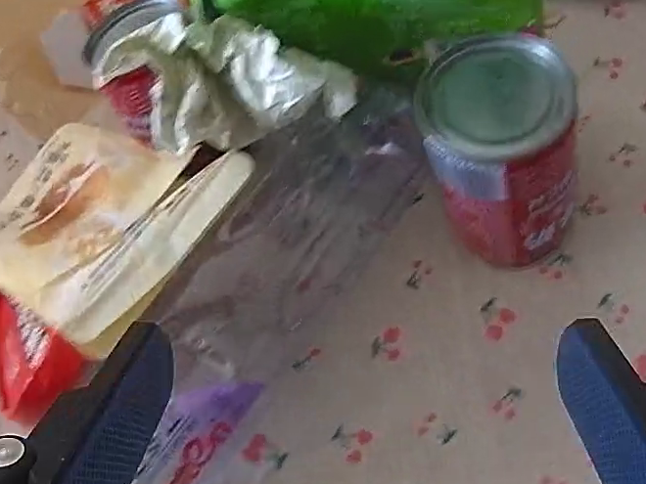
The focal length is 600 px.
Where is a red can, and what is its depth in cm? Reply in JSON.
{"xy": [498, 102], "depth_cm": 18.4}
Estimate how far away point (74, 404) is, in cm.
8.2
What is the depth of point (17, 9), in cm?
31.4
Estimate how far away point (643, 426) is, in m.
0.08
